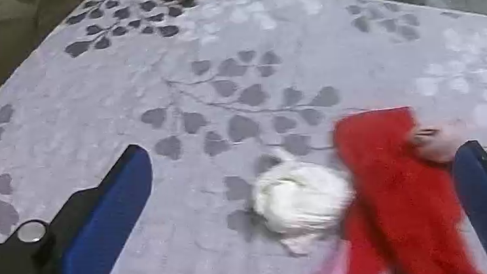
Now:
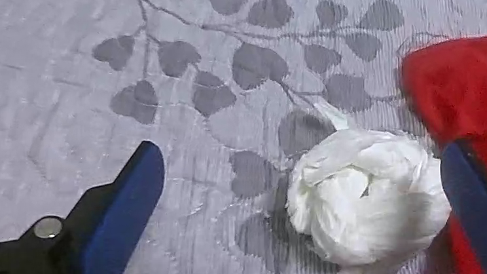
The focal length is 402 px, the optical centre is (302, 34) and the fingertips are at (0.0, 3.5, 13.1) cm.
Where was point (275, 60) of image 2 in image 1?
[254, 125]
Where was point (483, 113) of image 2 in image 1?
[383, 156]
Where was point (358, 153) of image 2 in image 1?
[291, 172]
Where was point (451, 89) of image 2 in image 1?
[363, 142]
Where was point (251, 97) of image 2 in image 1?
[238, 146]
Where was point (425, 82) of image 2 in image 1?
[345, 138]
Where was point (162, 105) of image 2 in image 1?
[185, 149]
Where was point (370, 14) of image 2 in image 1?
[318, 96]
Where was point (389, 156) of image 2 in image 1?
[310, 174]
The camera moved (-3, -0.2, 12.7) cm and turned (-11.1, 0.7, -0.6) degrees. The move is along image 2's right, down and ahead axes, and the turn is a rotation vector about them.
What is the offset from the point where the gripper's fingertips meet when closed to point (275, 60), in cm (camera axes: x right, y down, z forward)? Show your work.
Same point in image 1: (254, 125)
Lens distortion: too large to triangulate
Estimated depth ≈ 20.1 cm
Right of the camera = (x - centre x) · depth / focal length = (275 - 302) · 20.1 / 402 = -1.4 cm
Down from the camera = (y - centre y) · depth / focal length = (60 - 34) · 20.1 / 402 = 1.3 cm
Offset = (right, down, depth) - fingertips = (-1.4, 1.3, 20.1) - (0.0, 3.5, 13.1) = (-1.4, -2.2, 7.0) cm
Between the fingers? no
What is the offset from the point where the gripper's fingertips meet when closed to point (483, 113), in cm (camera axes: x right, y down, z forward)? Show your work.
Same point in image 1: (383, 156)
Lens distortion: too large to triangulate
Estimated depth ≈ 17.8 cm
Right of the camera ≈ 8.8 cm
Down from the camera ≈ 3.8 cm
Offset = (right, down, depth) - fingertips = (8.8, 3.8, 17.8) - (0.0, 3.5, 13.1) = (8.8, 0.3, 4.7) cm
Between the fingers? no
